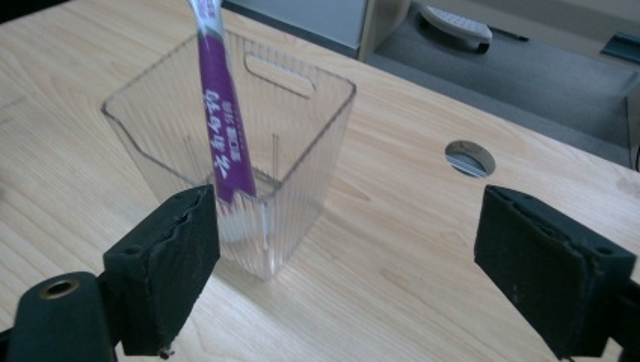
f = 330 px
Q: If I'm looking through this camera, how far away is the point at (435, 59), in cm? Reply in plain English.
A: From the lens, the point at (435, 59) is about 154.1 cm away.
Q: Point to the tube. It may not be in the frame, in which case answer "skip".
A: (224, 113)
